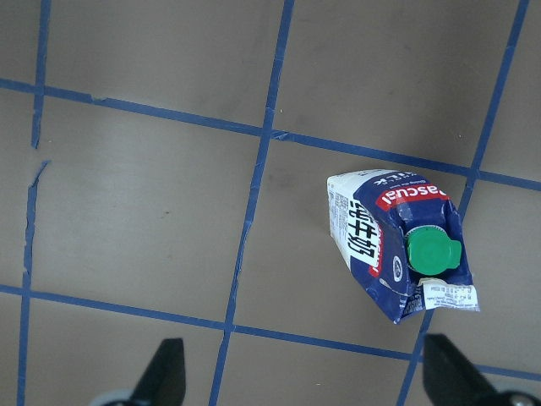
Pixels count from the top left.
### Please tell me the depth of the point at (316, 82) as seen from the camera. (Unit: centimeters)
roughly 41.7 centimetres

### How much distance separates the camera from the point at (260, 181), in centimeters?
roughly 43.9 centimetres

### Distance of the point at (352, 72) from the lens, in centimeters?
roughly 41.5 centimetres

### How far into the scene is the point at (79, 133), counting from the camera, in centimeters?
roughly 42.6 centimetres

### From this vantage point, how far off is the point at (30, 32), in centimeters?
roughly 40.3 centimetres

### How far away from the viewer does the point at (93, 249) sit, in centimeters?
roughly 45.5 centimetres

### From the camera, how far is the point at (94, 54), in centimeters?
roughly 40.8 centimetres

